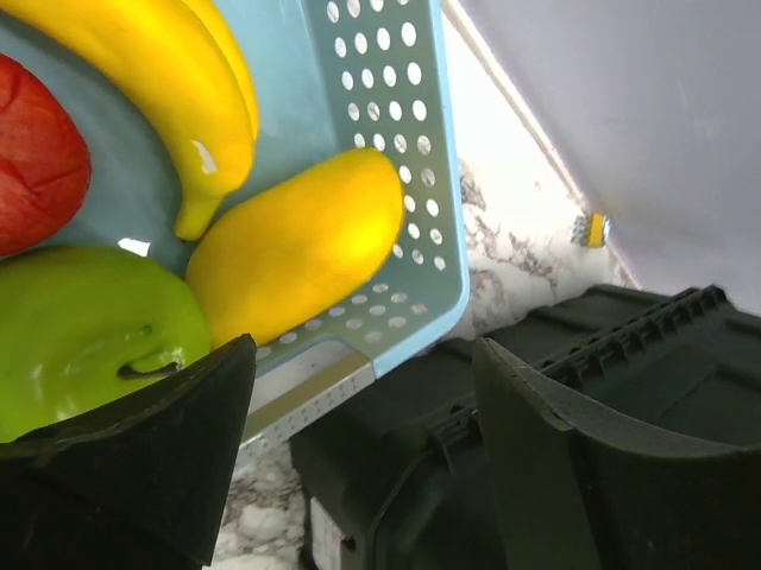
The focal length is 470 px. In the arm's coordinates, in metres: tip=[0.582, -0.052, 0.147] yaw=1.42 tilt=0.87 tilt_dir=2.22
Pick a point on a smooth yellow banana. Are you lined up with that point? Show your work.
Smooth yellow banana: pixel (178, 83)
Spot straight below the gripper: (279, 305)
Gap right in the picture ≈ -0.033 m
Gap up in the picture ≈ 0.082 m
Picture right, in the arm's axes = (cos(yaw), sin(yaw)) = (cos(1.42), sin(1.42)) = (0.150, 0.989)
Picture up, in the arm's axes = (-sin(yaw), cos(yaw)) = (-0.989, 0.150)
Move = gap right · picture right + gap up · picture up = -0.033 · (0.150, 0.989) + 0.082 · (-0.989, 0.150) = (-0.086, -0.020) m
Goal = tip + move = (0.582, -0.052) + (-0.086, -0.020) = (0.496, -0.072) m
Distance to move = √((-0.086)² + (-0.020)²) = 0.088 m
Lined up (within 0.02 m)? 0.088 ≥ 0.02, so no
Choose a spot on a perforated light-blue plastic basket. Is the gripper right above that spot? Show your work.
Perforated light-blue plastic basket: pixel (392, 119)
Spot straight below the gripper: (279, 305)
Gap right in the picture ≈ 0.061 m
Gap up in the picture ≈ 0.075 m
Picture right, in the arm's axes = (cos(yaw), sin(yaw)) = (cos(1.42), sin(1.42)) = (0.150, 0.989)
Picture up, in the arm's axes = (-sin(yaw), cos(yaw)) = (-0.989, 0.150)
Move = gap right · picture right + gap up · picture up = 0.061 · (0.150, 0.989) + 0.075 · (-0.989, 0.150) = (-0.065, 0.072) m
Goal = tip + move = (0.582, -0.052) + (-0.065, 0.072) = (0.517, 0.020) m
Distance to move = √((-0.065)² + 0.072²) = 0.097 m
Lined up (within 0.02 m)? 0.097 ≥ 0.02, so no
